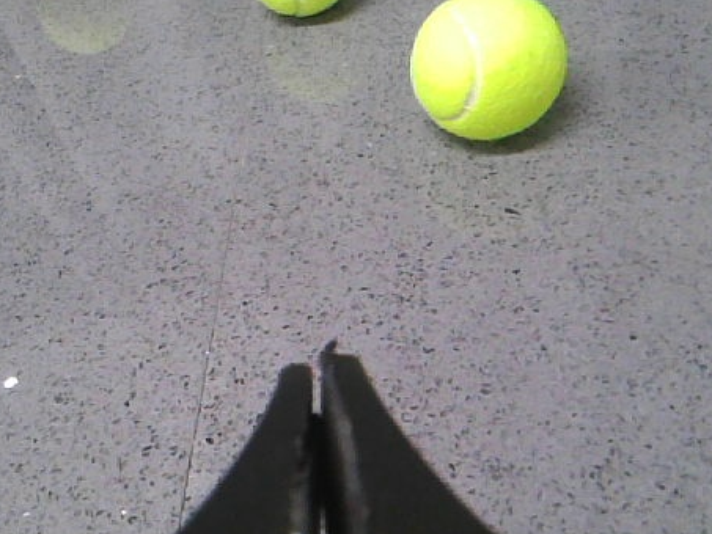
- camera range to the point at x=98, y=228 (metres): 0.35
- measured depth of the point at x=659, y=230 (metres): 0.31
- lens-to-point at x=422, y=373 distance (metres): 0.28
